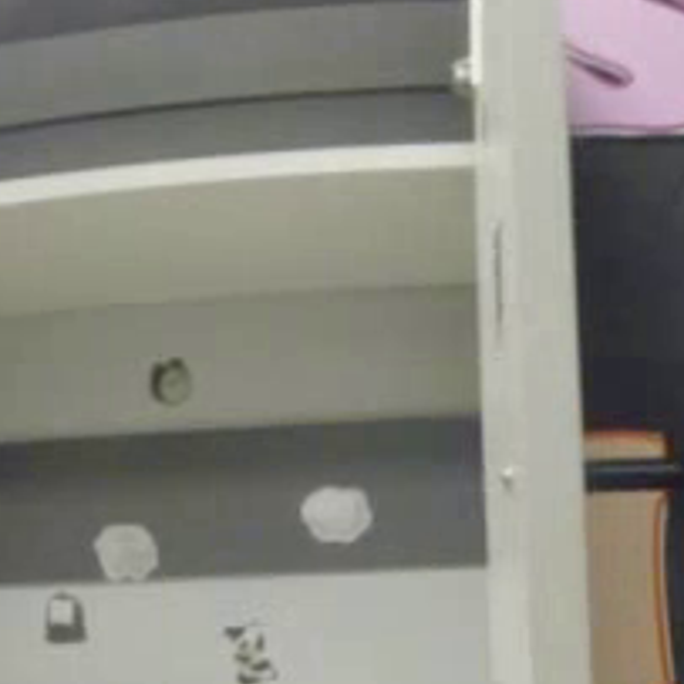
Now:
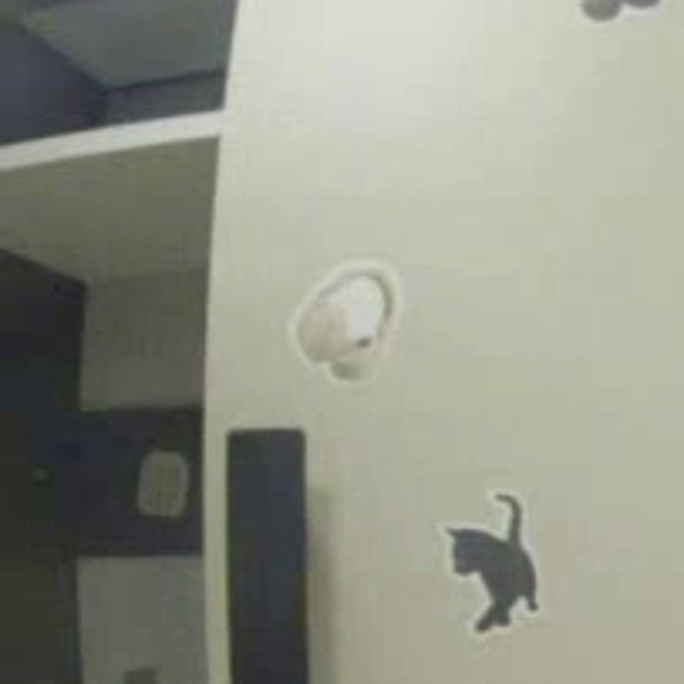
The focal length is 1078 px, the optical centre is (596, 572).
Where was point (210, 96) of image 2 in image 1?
[12, 154]
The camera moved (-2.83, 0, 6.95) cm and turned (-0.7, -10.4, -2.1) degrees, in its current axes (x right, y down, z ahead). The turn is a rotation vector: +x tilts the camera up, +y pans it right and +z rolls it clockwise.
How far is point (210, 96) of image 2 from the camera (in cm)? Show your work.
Match in image 1: (12, 154)
Lens distortion: too large to triangulate
Depth ≈ 69.6 cm
